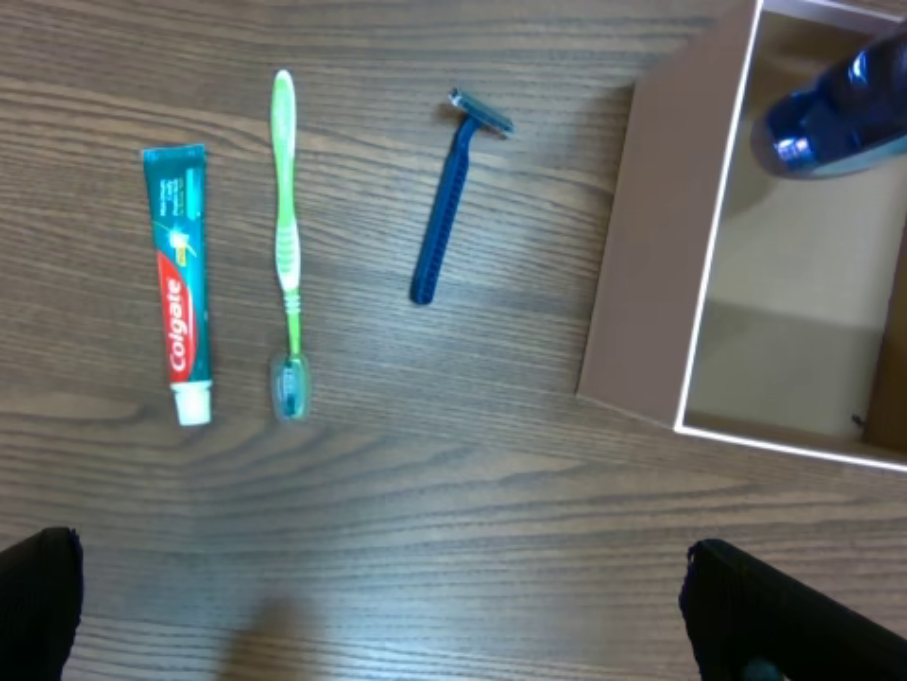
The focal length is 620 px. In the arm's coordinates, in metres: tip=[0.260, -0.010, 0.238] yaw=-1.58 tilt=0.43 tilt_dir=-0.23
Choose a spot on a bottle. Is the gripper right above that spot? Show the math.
Bottle: at (900, 97)
Spot straight below the gripper: (339, 386)
Gap right in the picture ~ 0.211 m
Gap up in the picture ~ 0.127 m
Picture right, in the arm's axes = (cos(yaw), sin(yaw)) = (cos(-1.58), sin(-1.58)) = (-0.009, -1.000)
Picture up, in the arm's axes = (-sin(yaw), cos(yaw)) = (1.000, -0.009)
Move = gap right * picture right + gap up * picture up = 0.211 * (-0.009, -1.000) + 0.127 * (1.000, -0.009) = (0.125, -0.212) m
Goal = tip + move = (0.260, -0.010) + (0.125, -0.212) = (0.385, -0.222) m
Length of the move = sqrt(0.125**2 + (-0.212)**2) = 0.246 m
Lined up (within 0.02 m)? 0.246 >= 0.02, so no
